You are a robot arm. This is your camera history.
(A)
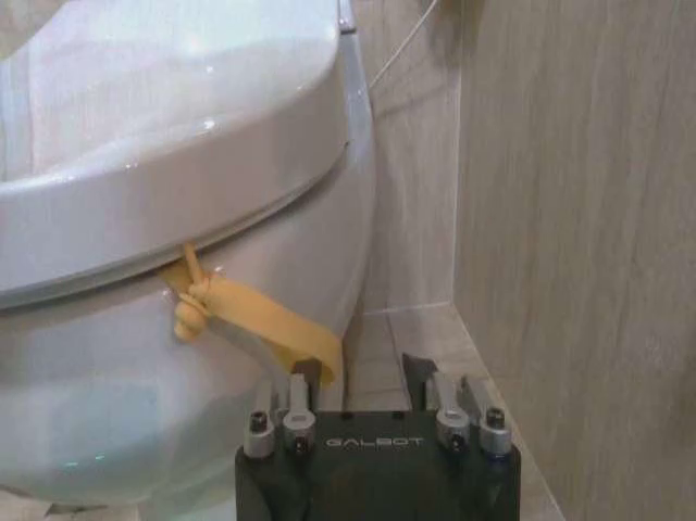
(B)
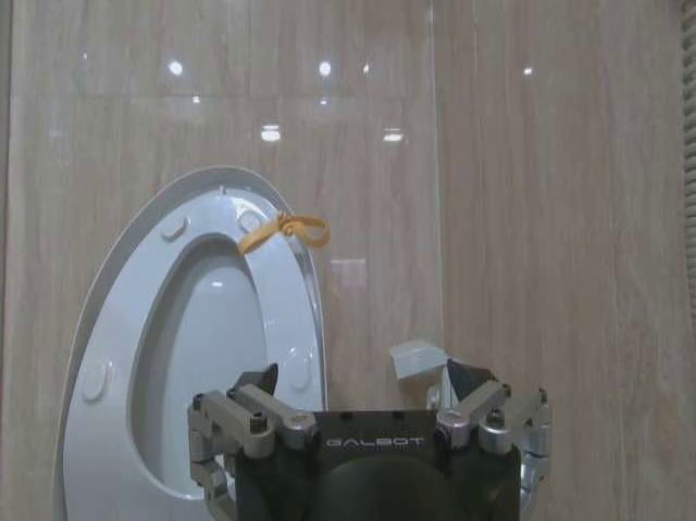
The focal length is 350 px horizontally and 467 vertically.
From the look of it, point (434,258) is 37.0 inches from the camera.
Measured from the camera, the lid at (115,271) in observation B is 23.8 inches away.
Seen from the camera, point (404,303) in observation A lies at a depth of 34.1 inches.
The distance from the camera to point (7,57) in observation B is 34.8 inches.
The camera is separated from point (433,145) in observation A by 30.2 inches.
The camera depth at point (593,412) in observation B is 15.6 inches.
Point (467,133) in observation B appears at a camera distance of 29.5 inches.
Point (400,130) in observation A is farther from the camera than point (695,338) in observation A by 19.0 inches.
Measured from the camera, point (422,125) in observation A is 29.8 inches away.
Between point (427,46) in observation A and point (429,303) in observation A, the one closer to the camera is point (427,46) in observation A.
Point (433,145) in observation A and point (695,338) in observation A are 21.9 inches apart.
